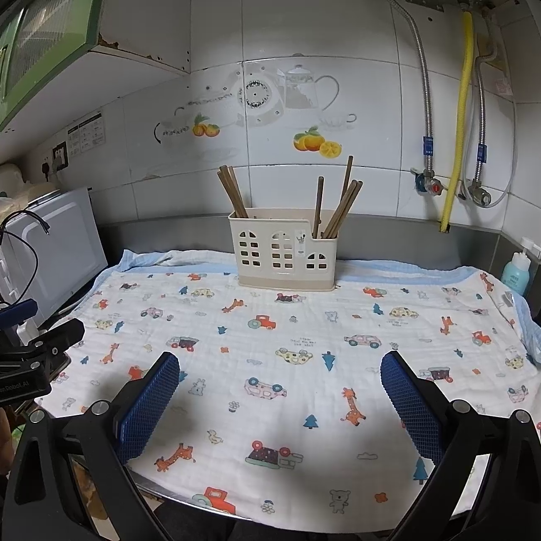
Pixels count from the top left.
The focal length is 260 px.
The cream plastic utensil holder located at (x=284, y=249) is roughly 0.188 m across.
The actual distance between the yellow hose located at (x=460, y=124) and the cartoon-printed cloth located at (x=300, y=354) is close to 0.537 m.
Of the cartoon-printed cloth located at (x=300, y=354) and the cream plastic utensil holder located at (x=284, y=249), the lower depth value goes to the cartoon-printed cloth.
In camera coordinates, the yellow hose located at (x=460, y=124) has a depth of 0.343 m.
